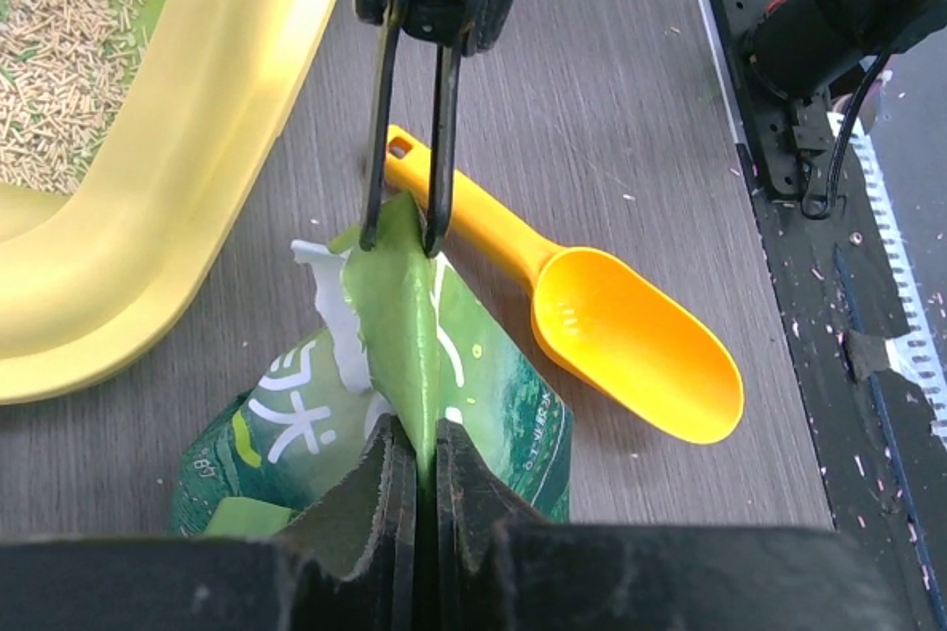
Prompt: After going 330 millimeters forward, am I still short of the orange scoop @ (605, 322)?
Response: no

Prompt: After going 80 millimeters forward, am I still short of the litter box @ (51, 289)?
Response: no

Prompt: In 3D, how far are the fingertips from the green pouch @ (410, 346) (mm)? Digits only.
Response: 34

